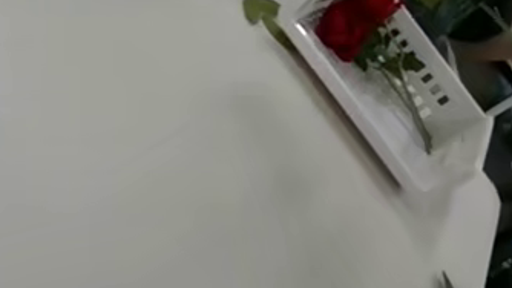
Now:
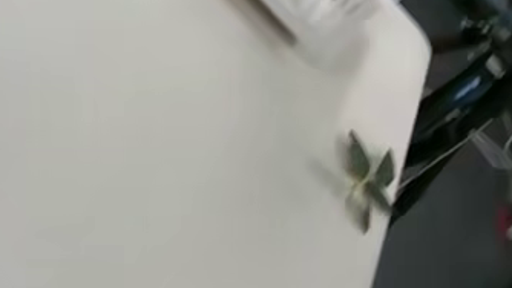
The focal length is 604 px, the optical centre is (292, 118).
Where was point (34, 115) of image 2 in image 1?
[247, 241]
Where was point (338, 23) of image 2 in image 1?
[439, 182]
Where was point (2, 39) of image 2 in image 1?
[227, 183]
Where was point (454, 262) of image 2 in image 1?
out of view
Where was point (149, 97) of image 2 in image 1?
[310, 232]
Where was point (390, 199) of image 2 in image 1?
out of view
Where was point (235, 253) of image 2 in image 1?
out of view
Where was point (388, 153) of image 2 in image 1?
out of view
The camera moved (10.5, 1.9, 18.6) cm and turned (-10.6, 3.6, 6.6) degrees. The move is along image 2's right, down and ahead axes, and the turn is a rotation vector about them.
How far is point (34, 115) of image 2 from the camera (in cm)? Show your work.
Same point in image 1: (247, 241)
Lens distortion: small
Corrected for the turn = (247, 241) rotated by (10.6, -3.6, -6.6) degrees = (218, 135)
Disparity in x = 218 - 34 = 184 px
Pixels from centre = 218 - 292 = -74 px
Depth = (focal length * move right - pixels from centre * move ahead) / disparity = (604 * 10.5 - (-74) * 18.6) / 184 = (6342 - (-1376.4)) / 184 = 7718.4 / 184 = 41.9 cm
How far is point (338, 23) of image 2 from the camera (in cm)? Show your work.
Same point in image 1: (439, 182)
Lens distortion: small
Corrected for the turn = (439, 182) rotated by (10.6, -3.6, -6.6) degrees = (399, 55)
Disparity in x = 399 - 338 = 61 px
Pixels from centre = 399 - 292 = 107 px
Depth = (focal length * move right - pixels from centre * move ahead) / disparity = (604 * 10.5 - 107 * 18.6) / 61 = (6342 - 1990.2) / 61 = 4351.8 / 61 = 71.3 cm
